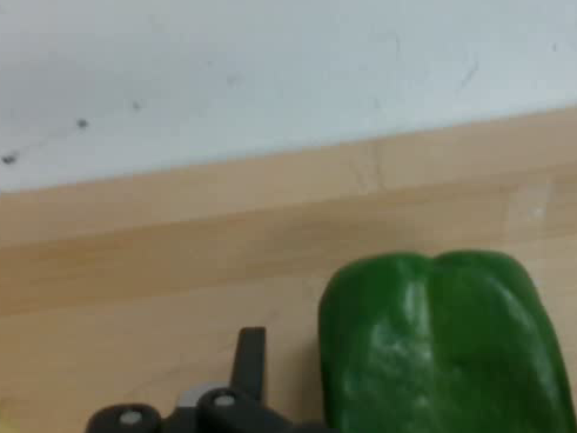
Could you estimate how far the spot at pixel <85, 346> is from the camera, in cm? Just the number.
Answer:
24.6
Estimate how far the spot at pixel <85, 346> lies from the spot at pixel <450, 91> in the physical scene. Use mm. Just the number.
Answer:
162
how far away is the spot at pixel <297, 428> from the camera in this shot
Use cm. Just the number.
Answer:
11.4
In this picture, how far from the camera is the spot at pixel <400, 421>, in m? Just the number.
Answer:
0.171
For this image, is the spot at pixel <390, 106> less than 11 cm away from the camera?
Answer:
no
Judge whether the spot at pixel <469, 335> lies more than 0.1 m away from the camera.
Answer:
yes
